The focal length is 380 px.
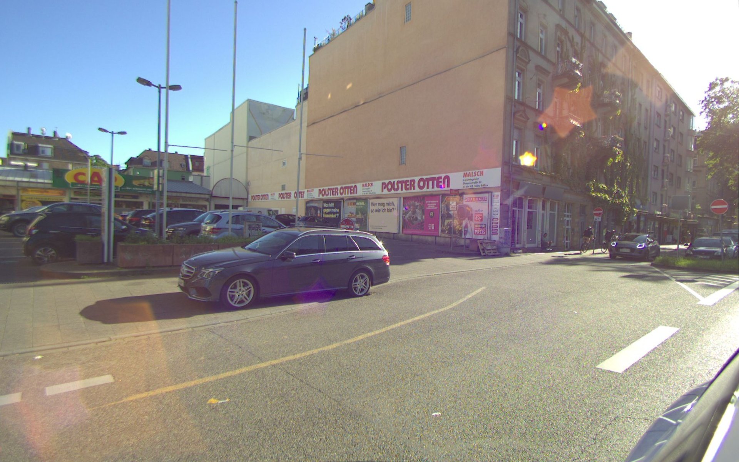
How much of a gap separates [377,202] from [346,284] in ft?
70.9

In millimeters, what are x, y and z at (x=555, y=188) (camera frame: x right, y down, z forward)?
(12459, -2388, 24914)

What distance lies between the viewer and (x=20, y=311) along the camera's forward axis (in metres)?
6.13

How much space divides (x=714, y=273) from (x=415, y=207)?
51.8ft

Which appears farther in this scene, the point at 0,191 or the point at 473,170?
the point at 0,191

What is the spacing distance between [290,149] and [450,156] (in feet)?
84.5

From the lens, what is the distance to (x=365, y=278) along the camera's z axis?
9110 millimetres

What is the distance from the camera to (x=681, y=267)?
15985 mm

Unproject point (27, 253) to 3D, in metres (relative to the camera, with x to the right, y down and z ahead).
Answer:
(-9.06, 0.70, 10.26)

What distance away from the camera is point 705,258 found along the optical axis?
1885 cm

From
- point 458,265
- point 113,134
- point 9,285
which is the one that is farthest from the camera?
point 113,134

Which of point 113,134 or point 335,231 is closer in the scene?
point 335,231

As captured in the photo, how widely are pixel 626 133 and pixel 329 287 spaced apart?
36930 millimetres

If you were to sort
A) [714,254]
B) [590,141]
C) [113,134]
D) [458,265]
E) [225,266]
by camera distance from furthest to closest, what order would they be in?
[590,141] → [113,134] → [714,254] → [458,265] → [225,266]

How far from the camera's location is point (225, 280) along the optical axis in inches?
274

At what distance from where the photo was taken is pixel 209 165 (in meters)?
77.1

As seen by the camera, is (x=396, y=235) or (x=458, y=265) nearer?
(x=458, y=265)

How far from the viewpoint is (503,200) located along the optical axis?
21.0 metres

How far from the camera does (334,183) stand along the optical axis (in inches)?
1416

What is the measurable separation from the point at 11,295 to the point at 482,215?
19938mm

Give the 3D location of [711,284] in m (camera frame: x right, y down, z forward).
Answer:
(9.89, 1.59, 10.90)

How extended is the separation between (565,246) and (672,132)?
31.5m

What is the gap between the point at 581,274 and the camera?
1293 cm
